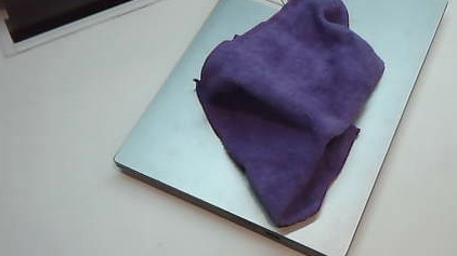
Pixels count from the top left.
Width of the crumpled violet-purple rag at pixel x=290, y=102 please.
approximately 17.4 cm

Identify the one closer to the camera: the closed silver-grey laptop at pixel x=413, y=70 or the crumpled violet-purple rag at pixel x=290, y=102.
the crumpled violet-purple rag

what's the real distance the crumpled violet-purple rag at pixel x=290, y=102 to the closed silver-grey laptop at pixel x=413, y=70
approximately 16.0 cm

